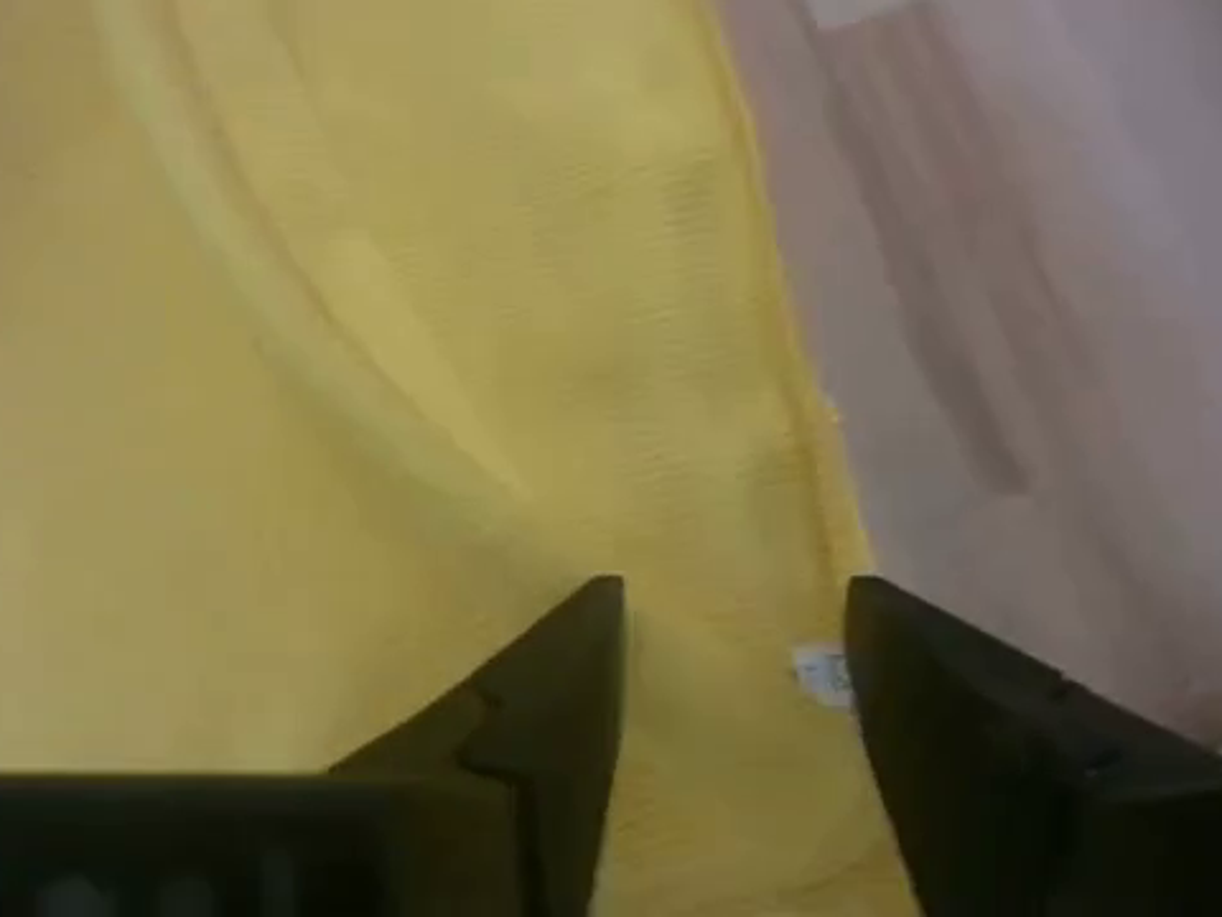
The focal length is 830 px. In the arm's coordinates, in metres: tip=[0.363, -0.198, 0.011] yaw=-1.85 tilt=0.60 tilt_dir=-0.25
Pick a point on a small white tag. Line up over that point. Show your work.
Small white tag: pixel (821, 661)
Spot straight below the gripper: (725, 612)
Error right in the picture ≈ 0.015 m
Error up in the picture ≈ -0.007 m
Picture right, in the arm's axes = (cos(yaw), sin(yaw)) = (cos(-1.85), sin(-1.85)) = (-0.276, -0.961)
Picture up, in the arm's axes = (-sin(yaw), cos(yaw)) = (0.961, -0.276)
Move = error right · picture right + error up · picture up = 0.015 · (-0.276, -0.961) + (-0.007) · (0.961, -0.276) = (-0.011, -0.012) m
Goal = tip + move = (0.363, -0.198) + (-0.011, -0.012) = (0.352, -0.210) m
Length of the move = √((-0.011)² + (-0.012)²) = 0.016 m
Lined up already (within 0.02 m)? 0.016 < 0.02, so yes
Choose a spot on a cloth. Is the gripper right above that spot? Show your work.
Cloth: pixel (324, 368)
Spot straight below the gripper: (725, 612)
Error right in the picture ≈ -0.065 m
Error up in the picture ≈ 0.040 m
Picture right, in the arm's axes = (cos(yaw), sin(yaw)) = (cos(-1.85), sin(-1.85)) = (-0.276, -0.961)
Picture up, in the arm's axes = (-sin(yaw), cos(yaw)) = (0.961, -0.276)
Move = error right · picture right + error up · picture up = -0.065 · (-0.276, -0.961) + 0.040 · (0.961, -0.276) = (0.056, 0.051) m
Goal = tip + move = (0.363, -0.198) + (0.056, 0.051) = (0.419, -0.147) m
Length of the move = √(0.056² + 0.051²) = 0.076 m
Lined up (within 0.02 m)? 0.076 ≥ 0.02, so no
